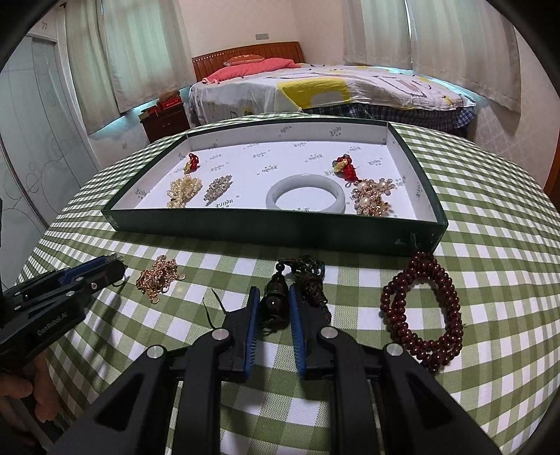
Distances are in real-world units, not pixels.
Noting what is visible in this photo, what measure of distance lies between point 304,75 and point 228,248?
2.551 ft

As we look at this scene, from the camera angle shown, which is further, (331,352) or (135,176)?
(135,176)

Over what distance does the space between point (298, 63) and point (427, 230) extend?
2.755 m

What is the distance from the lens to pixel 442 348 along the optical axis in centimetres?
8.0

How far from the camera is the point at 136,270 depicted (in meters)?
0.169

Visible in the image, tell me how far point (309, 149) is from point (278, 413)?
0.282 m

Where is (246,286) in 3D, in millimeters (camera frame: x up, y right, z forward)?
(-31, -18, 142)

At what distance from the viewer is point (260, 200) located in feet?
0.665

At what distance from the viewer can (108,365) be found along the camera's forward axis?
105 mm

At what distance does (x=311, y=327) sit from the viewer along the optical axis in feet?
0.276

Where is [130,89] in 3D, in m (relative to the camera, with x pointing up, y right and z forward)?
(1.579, -1.500, 1.448)

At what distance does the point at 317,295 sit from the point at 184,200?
183 mm

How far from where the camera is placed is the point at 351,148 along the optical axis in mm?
255

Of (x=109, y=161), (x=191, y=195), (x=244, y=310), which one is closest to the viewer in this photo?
(x=244, y=310)

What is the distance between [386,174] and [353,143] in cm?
9.0

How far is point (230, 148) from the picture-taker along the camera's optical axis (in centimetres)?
31.2

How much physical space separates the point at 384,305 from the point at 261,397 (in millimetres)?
85

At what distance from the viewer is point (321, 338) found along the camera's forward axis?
7.4 cm

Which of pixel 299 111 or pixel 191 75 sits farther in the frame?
pixel 191 75

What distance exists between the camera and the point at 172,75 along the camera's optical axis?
1602 mm

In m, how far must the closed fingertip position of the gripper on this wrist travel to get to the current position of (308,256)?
0.038

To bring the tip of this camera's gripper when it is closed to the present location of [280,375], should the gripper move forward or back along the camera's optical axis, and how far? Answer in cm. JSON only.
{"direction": "back", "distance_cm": 3.1}

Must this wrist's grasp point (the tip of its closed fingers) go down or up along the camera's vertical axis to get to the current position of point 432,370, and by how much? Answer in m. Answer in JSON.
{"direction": "down", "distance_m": 0.033}

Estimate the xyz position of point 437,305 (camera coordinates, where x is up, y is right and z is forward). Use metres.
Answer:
(-0.042, 0.107, 0.104)

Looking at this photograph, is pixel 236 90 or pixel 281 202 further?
pixel 236 90

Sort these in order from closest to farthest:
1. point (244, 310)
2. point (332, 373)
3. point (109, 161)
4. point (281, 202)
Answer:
point (332, 373)
point (244, 310)
point (281, 202)
point (109, 161)

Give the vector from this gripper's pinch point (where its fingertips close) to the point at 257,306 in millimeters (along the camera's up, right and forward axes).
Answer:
(4, -9, -26)
